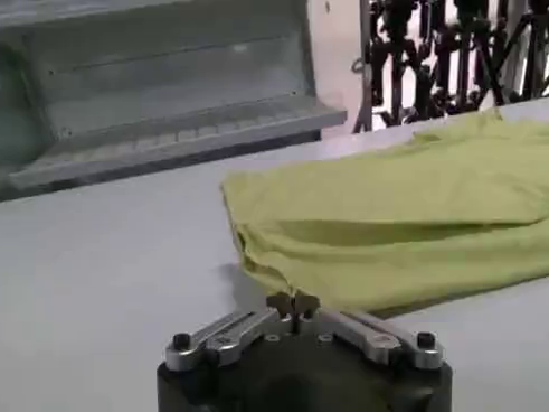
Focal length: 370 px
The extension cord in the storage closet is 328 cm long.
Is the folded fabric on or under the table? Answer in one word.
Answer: On
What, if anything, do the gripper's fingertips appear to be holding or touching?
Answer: The closed fingertips are at the near edge of the folded cloth, and they don't clearly hold anything.
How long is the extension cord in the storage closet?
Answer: The extension cord is 328 cm long.
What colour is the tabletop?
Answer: Light grey
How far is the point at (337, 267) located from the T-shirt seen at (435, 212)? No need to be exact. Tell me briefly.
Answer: Close to 112 mm.
